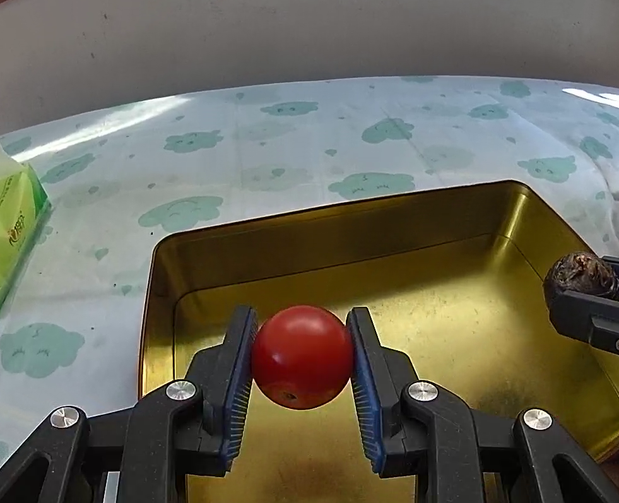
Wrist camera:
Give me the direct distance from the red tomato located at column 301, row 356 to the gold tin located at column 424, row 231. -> 17 centimeters
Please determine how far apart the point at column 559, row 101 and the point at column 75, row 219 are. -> 63 centimeters
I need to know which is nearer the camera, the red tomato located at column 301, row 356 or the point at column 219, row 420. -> the point at column 219, row 420
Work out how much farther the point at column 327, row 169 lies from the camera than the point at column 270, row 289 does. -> 10 centimeters
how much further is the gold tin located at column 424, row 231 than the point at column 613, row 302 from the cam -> 13 centimeters
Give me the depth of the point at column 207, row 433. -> 7 centimeters
